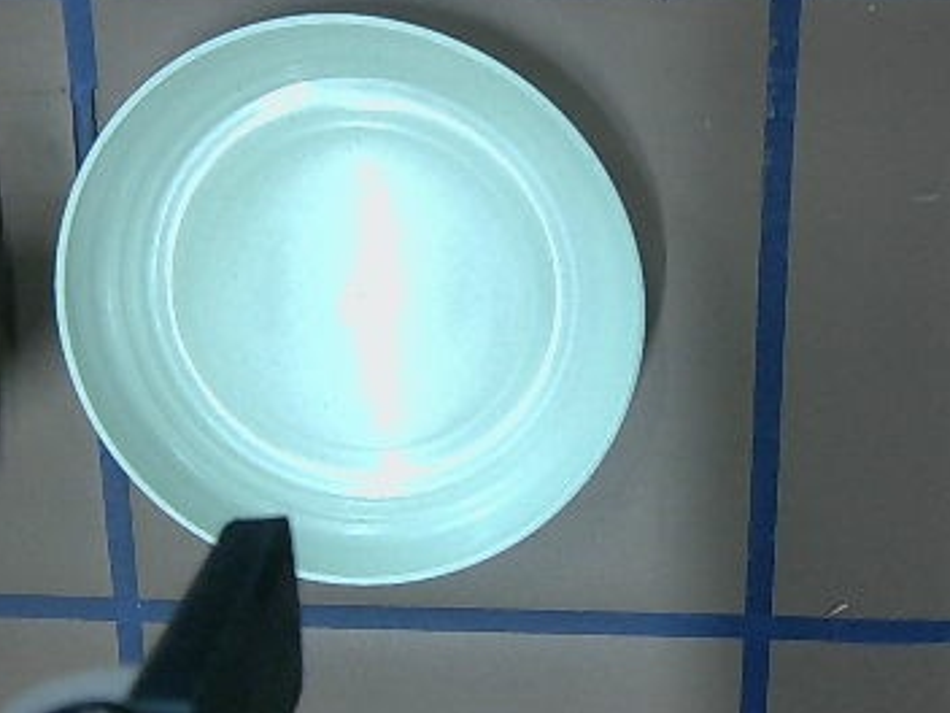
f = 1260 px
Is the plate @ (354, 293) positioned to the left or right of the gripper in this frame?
left
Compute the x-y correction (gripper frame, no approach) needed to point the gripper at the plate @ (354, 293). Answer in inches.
3.8 to the left; 1.6 down
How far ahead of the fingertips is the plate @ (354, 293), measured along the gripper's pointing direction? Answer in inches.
11.0
